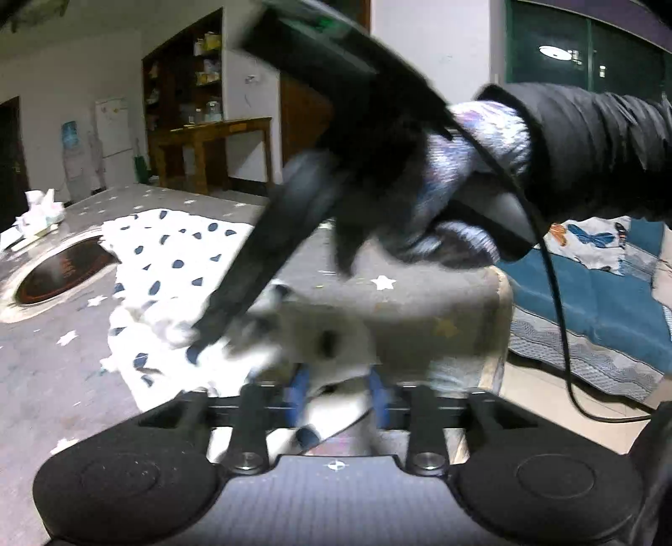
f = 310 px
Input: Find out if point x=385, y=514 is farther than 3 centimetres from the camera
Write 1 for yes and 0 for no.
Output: 1
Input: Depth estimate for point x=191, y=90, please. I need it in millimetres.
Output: 2840 millimetres
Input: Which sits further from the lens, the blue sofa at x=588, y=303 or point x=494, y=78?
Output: Point x=494, y=78
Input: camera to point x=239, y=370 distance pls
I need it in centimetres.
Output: 20.3 centimetres
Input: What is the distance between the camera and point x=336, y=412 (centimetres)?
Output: 18.7 centimetres
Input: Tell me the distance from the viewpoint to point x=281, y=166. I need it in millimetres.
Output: 2546 millimetres
